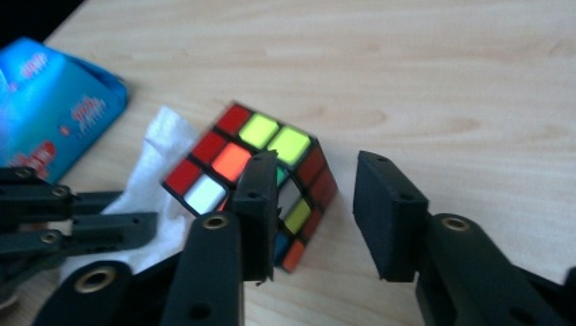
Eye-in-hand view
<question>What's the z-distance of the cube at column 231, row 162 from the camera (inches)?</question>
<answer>It's roughly 4.7 in from the lens.</answer>
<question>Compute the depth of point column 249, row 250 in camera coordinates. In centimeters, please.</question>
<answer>7.5 cm.</answer>
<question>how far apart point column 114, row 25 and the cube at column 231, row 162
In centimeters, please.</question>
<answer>Best guess: 40.6 cm.</answer>
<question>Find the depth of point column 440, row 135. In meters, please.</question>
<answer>Around 0.167 m.</answer>
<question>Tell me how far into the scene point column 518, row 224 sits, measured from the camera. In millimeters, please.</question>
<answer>That's 132 mm.</answer>
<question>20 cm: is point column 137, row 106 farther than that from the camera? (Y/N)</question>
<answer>Y.</answer>
